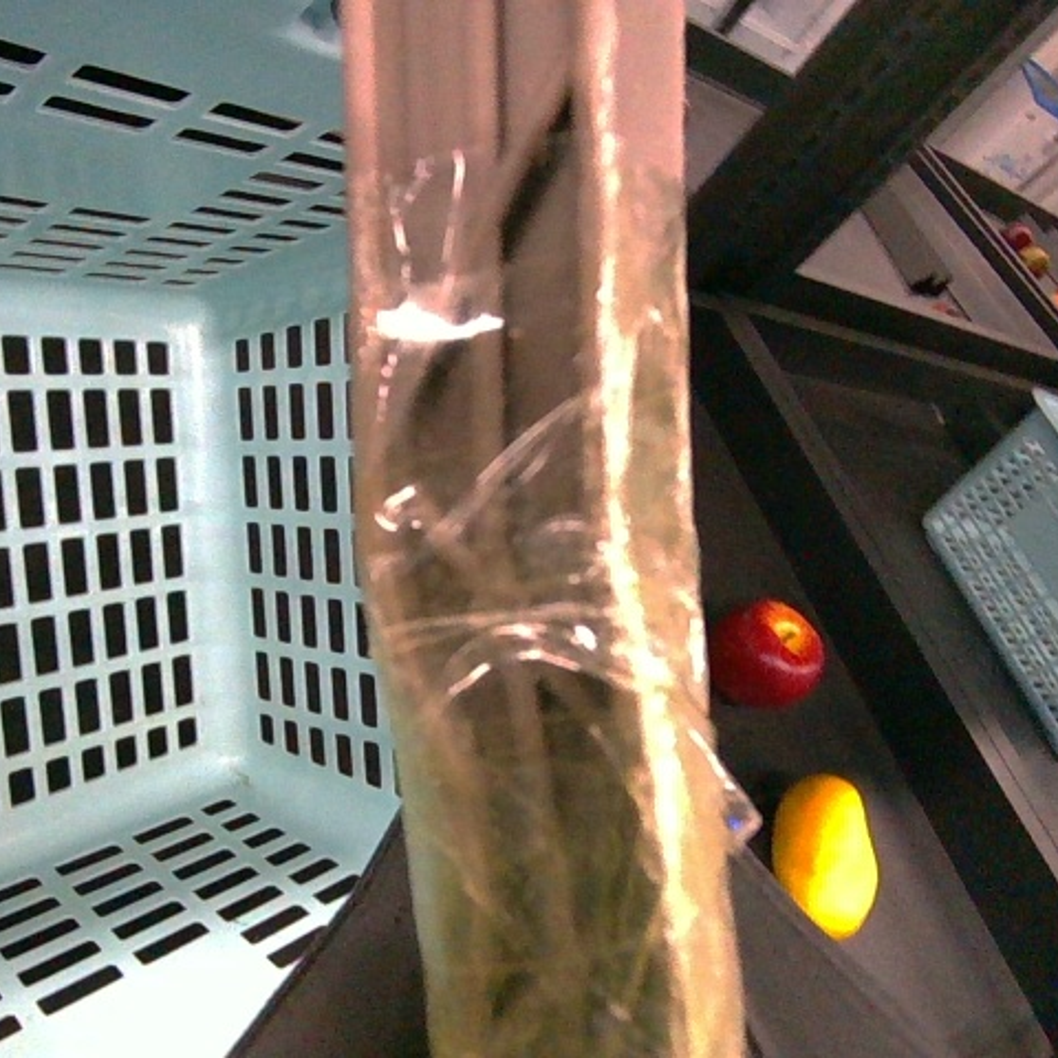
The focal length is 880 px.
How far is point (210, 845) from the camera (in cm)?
32.8
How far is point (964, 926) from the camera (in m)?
0.681
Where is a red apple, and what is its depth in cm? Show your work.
Location: (765, 653)
Opposite edges: (769, 598), (769, 708)
Span in the image = 708 − 598 = 110 px
Actual span ≈ 8.6 cm
Depth = focal length × actual span / span in the image = 880 × 8.6 / 110 = 68.8 cm
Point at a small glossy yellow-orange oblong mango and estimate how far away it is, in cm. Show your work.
Location: (825, 851)
Opposite edges: (772, 857), (876, 857)
Span in the image = 876 − 772 = 104 px
Actual span ≈ 6.9 cm
Depth = focal length × actual span / span in the image = 880 × 6.9 / 104 = 58.4 cm
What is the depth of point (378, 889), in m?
0.066
